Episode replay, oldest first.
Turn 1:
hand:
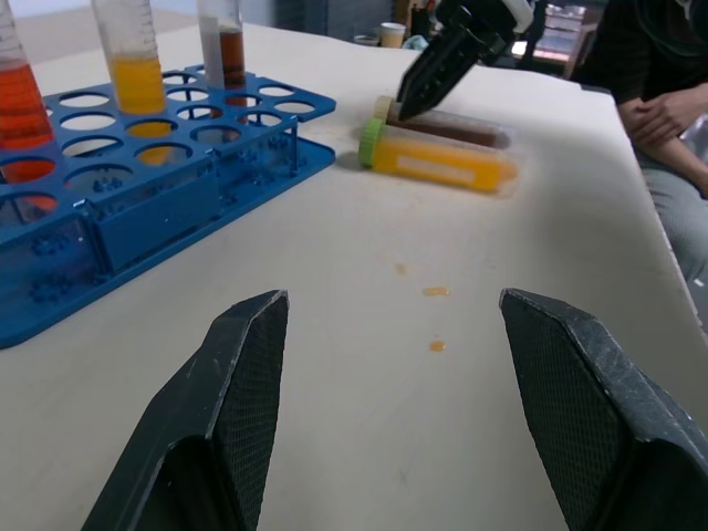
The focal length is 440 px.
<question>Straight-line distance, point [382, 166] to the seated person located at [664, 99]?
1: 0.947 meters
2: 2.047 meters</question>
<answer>1</answer>
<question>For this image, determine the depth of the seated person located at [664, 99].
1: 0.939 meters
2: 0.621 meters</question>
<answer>1</answer>
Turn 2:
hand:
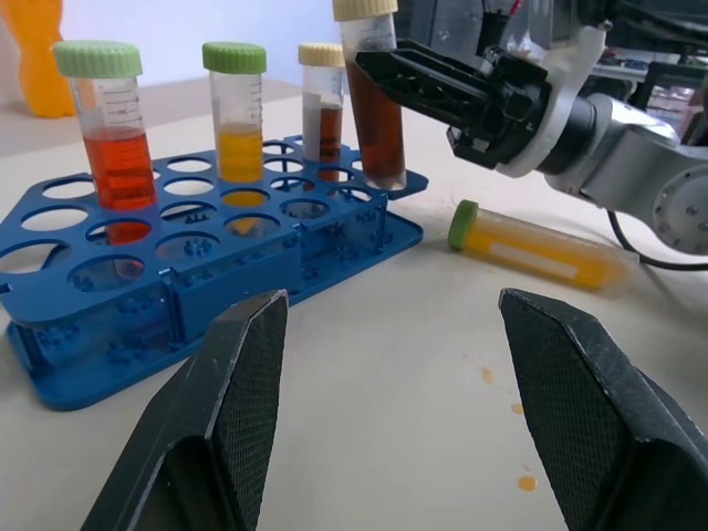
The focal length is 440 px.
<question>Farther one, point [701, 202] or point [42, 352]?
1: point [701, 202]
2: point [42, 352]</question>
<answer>1</answer>
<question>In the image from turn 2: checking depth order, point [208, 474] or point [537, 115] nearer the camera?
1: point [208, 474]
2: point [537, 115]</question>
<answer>1</answer>
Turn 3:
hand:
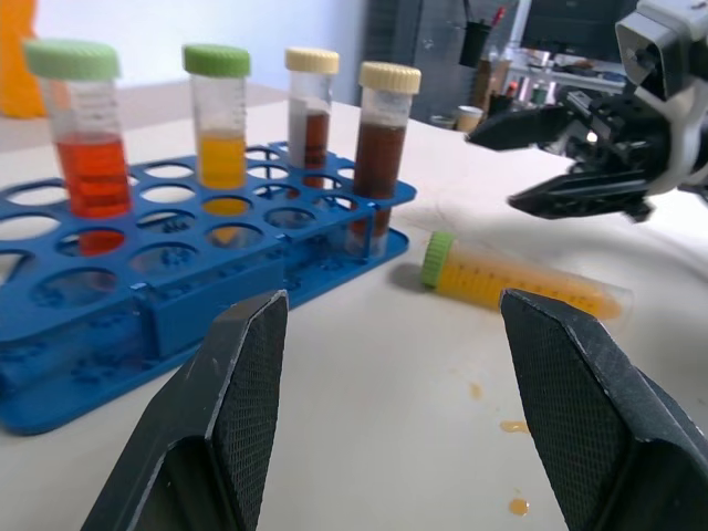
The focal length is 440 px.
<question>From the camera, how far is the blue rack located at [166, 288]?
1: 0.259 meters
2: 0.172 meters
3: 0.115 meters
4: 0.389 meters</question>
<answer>2</answer>
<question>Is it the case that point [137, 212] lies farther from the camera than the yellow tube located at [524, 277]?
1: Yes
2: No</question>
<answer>2</answer>
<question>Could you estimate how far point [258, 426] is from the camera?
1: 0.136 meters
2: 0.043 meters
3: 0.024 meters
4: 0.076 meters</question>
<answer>4</answer>
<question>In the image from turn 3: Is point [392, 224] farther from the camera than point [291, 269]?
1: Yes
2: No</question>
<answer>1</answer>
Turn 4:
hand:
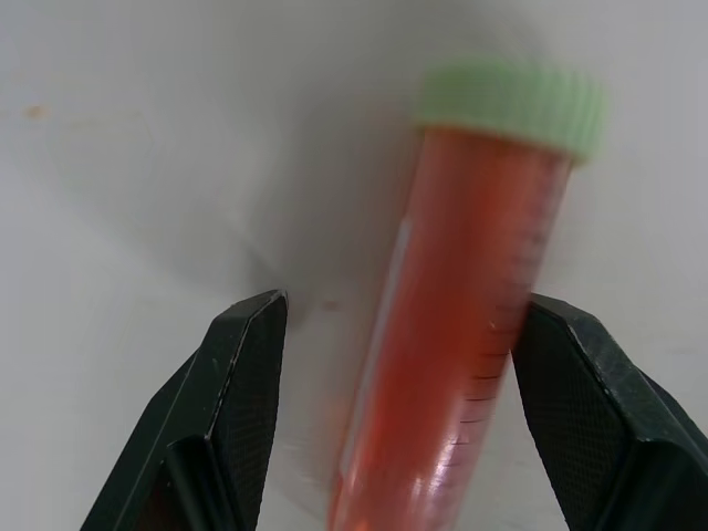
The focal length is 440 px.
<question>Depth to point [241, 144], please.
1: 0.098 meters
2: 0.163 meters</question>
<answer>1</answer>
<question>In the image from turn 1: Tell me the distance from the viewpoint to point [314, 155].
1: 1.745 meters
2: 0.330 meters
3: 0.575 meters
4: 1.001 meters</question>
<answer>2</answer>
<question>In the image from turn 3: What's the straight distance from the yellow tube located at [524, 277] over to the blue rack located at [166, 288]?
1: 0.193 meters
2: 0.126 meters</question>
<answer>1</answer>
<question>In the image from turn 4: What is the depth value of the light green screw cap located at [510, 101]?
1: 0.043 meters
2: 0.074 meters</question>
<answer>2</answer>
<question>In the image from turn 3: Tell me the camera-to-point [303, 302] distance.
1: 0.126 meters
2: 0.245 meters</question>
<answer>2</answer>
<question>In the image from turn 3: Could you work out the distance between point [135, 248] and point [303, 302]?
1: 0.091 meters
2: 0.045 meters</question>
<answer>1</answer>
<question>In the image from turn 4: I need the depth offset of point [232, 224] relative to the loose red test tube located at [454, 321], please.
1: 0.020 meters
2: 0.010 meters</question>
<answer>1</answer>
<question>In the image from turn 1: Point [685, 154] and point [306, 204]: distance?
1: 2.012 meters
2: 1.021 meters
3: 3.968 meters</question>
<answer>2</answer>
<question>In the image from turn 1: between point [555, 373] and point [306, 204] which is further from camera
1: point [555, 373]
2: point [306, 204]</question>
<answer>2</answer>
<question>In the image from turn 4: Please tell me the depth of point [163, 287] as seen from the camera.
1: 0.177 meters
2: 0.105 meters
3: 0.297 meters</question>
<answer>2</answer>
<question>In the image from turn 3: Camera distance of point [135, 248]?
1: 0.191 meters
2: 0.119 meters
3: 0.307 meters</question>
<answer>1</answer>
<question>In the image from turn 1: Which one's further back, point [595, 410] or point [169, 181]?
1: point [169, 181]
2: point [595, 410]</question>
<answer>1</answer>
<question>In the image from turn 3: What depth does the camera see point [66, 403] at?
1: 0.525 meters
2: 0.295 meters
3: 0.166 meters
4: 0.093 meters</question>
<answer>3</answer>
